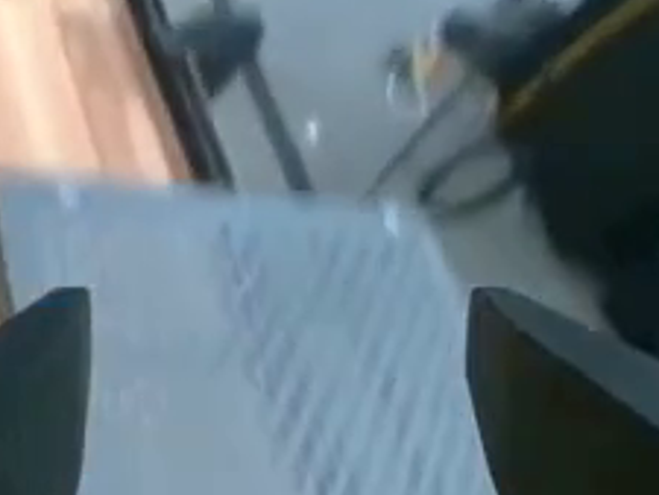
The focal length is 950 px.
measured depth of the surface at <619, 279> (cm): 270.8
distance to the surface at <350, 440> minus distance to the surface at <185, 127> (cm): -26.4
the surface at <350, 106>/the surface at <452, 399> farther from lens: surface at <350, 106>
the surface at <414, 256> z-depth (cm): 45.6
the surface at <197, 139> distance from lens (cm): 63.2
